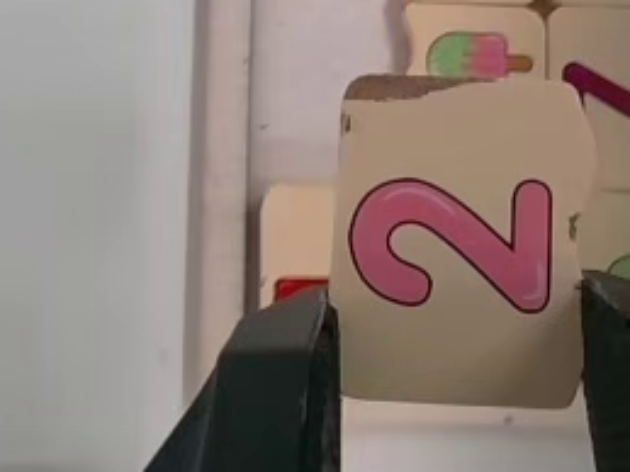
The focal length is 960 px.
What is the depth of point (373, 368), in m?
0.10
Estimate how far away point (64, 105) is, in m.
0.18
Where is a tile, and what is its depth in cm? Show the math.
Position in the image: (460, 186)
Edges: (452, 401), (469, 80)
Span in the image = √((469 - 452)² + (401 - 80)²) = 321 px
Real span ≈ 3.3 cm
Distance from the camera = focal length × real span / span in the image = 960 × 3.3 / 321 = 9.9 cm
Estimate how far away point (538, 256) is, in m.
0.10
